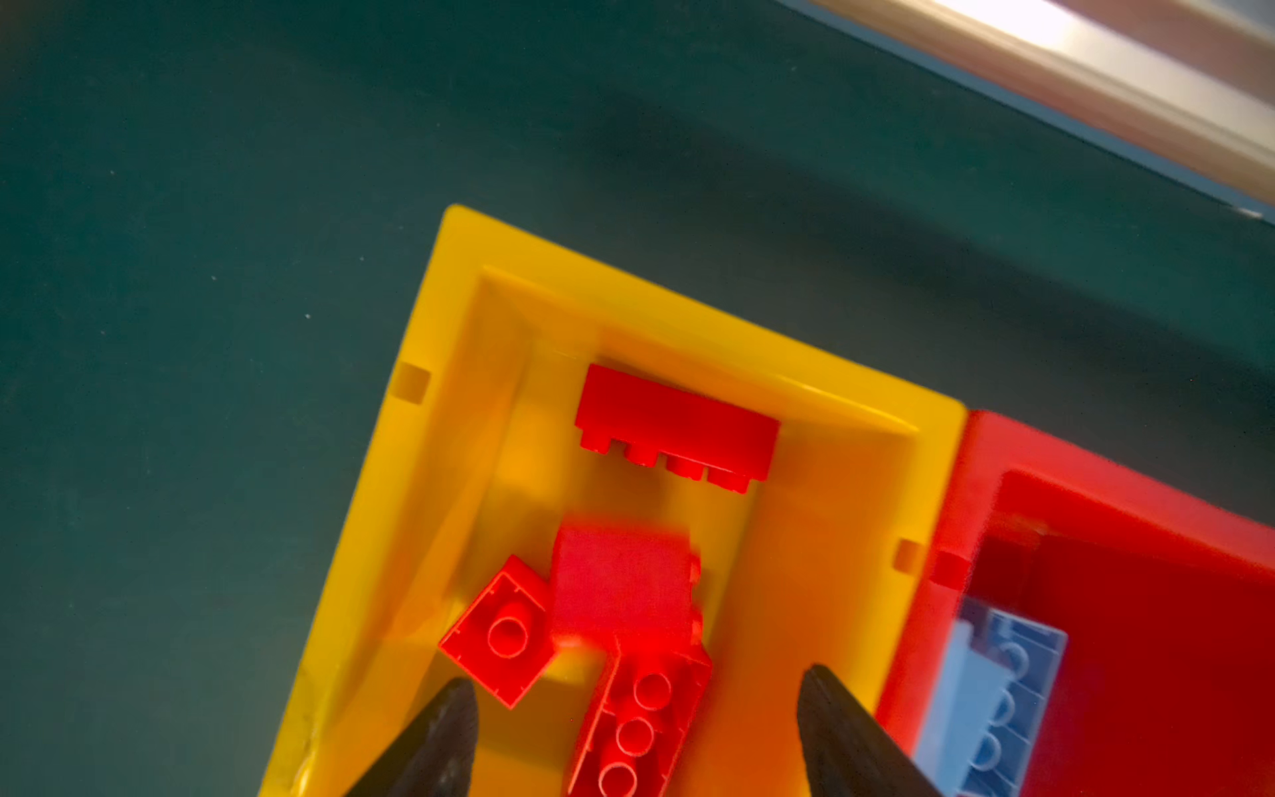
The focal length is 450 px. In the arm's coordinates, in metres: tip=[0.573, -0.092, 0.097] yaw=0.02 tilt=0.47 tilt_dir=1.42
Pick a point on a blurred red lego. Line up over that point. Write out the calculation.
Blurred red lego: at (621, 588)
Where the gripper would land: (618, 610)
Gap right in the picture ≈ 0.001 m
Gap up in the picture ≈ 0.005 m
Picture right, in the arm's axes = (cos(yaw), sin(yaw)) = (cos(0.02), sin(0.02)) = (1.000, 0.020)
Picture up, in the arm's axes = (-sin(yaw), cos(yaw)) = (-0.020, 1.000)
Move = gap right × picture right + gap up × picture up = 0.001 × (1.000, 0.020) + 0.005 × (-0.020, 1.000) = (0.001, 0.005) m
New position = tip + move = (0.573, -0.092) + (0.001, 0.005) = (0.574, -0.087) m
Distance to move = √(0.001² + 0.005²) = 0.005 m
Already lined up (within 0.02 m)? 0.005 < 0.02, so yes
